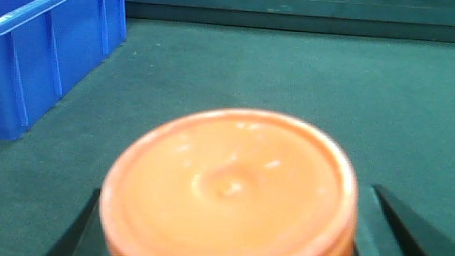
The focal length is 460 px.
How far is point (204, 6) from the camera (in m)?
1.122
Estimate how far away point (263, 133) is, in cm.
9.8
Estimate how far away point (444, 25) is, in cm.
104.4
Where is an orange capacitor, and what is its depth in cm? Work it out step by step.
Position in the image: (224, 248)
Opposite edges: (100, 220), (356, 220)
Span in pixels = 356 − 100 = 256 px
True span ≈ 4.5 cm
Distance = focal length × true span ÷ span in pixels = 460 × 4.5 ÷ 256 = 8.1 cm
